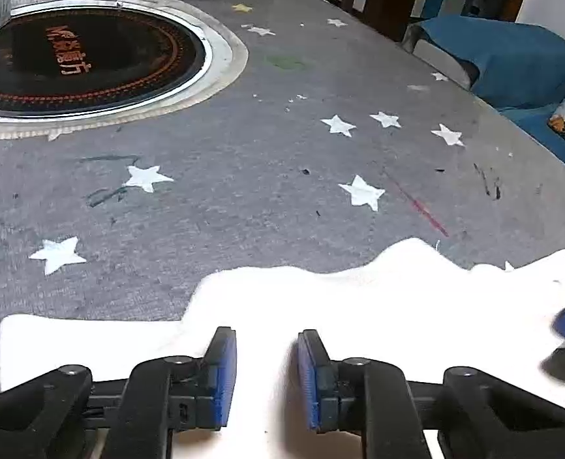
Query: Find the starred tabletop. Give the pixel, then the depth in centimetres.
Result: (x=199, y=169), 26.3 centimetres
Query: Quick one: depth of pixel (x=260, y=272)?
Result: 19.3 centimetres
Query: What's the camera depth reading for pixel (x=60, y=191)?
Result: 22.8 centimetres
